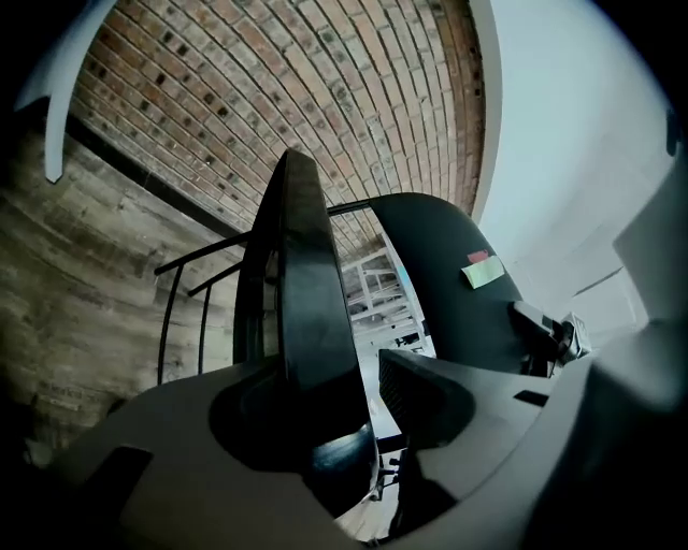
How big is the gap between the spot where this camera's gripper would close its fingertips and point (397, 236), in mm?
234

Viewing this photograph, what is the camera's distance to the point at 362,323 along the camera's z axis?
2139mm

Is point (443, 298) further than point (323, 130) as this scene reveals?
No

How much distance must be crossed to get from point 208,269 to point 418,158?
107.9 centimetres

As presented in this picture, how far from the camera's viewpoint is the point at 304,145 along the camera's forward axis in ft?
1.651

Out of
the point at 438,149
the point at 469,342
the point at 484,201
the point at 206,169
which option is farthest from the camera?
the point at 484,201

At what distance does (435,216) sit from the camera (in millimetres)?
284

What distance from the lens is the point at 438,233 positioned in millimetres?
271

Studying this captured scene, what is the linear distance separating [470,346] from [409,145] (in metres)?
0.751

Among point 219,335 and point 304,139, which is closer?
point 304,139

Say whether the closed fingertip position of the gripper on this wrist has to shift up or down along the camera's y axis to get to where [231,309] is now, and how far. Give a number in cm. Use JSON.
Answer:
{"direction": "down", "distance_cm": 12.0}

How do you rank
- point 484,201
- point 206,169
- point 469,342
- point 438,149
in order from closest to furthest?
point 469,342
point 206,169
point 438,149
point 484,201

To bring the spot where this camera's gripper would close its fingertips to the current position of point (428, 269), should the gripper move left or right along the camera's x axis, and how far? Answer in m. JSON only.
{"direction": "right", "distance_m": 0.137}

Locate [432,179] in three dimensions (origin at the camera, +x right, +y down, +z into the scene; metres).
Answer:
(0.475, -0.488, 0.727)

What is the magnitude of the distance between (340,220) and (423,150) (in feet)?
1.756

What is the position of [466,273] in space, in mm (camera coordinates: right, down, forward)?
(201, 2, 228)

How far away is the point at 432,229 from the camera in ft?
0.903

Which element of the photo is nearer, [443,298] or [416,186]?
[443,298]

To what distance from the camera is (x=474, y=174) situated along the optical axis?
0.706 m

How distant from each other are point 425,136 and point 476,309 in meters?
0.724

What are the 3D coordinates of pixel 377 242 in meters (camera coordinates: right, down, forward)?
(0.243, -0.208, 1.095)

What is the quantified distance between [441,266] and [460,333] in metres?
0.111

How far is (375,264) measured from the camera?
1.052 metres

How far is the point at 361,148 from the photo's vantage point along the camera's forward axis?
1.816 ft

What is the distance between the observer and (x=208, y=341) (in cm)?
50.5

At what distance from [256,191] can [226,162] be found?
173mm

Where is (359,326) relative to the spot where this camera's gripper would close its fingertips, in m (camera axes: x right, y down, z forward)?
(0.209, 0.627, 1.884)
